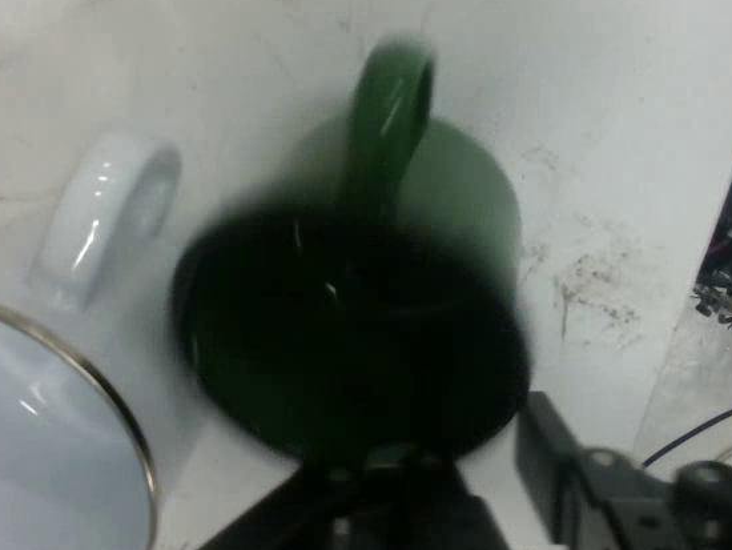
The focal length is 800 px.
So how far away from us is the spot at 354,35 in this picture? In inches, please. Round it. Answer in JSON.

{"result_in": 10}

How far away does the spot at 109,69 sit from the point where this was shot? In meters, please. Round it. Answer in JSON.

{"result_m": 0.27}

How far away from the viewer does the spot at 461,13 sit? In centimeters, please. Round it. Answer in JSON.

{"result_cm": 26}

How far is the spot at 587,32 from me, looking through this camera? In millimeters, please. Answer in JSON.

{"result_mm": 260}

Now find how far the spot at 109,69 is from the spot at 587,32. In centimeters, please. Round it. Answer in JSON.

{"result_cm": 16}

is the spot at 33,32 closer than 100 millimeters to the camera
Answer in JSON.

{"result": false}

